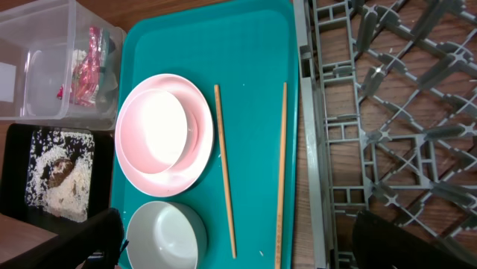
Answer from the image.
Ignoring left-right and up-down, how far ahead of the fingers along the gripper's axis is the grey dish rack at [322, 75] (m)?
0.219 meters
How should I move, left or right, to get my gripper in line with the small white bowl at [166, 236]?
Left
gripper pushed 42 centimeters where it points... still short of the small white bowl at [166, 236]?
No
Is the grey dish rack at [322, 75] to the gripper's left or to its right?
Right
